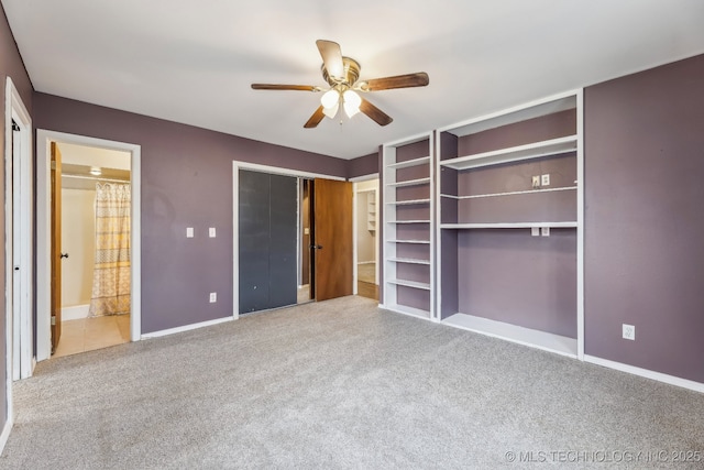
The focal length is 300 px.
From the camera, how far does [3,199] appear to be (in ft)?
5.76

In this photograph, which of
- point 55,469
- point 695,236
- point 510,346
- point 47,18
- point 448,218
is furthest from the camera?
point 448,218

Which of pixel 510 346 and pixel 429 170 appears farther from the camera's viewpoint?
pixel 429 170

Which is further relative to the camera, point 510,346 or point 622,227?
point 510,346

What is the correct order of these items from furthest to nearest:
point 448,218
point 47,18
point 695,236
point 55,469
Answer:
point 448,218 > point 695,236 > point 47,18 > point 55,469

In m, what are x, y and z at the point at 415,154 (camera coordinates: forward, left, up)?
(4.20, -0.88, 1.12)

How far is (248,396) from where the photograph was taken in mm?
2107

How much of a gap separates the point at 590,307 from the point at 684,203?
1.02 meters

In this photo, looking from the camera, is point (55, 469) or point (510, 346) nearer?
point (55, 469)

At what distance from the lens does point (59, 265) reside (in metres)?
3.03

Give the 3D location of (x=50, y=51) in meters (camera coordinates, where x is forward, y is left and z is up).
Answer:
(2.10, 2.11, 1.29)

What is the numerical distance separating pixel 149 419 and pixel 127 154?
3.56m

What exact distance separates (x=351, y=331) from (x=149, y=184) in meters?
2.75

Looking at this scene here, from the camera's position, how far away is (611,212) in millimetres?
2500

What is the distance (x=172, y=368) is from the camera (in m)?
2.54

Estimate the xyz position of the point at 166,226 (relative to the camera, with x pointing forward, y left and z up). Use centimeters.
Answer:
(337, 208, 10)

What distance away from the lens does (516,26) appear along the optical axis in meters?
1.85

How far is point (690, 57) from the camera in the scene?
218 centimetres

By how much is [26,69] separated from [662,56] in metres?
4.78

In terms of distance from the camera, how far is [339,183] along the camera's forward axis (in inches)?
199

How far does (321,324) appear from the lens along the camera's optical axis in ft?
12.2

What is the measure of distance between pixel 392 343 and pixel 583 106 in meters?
2.80

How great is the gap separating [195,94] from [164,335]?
255 centimetres
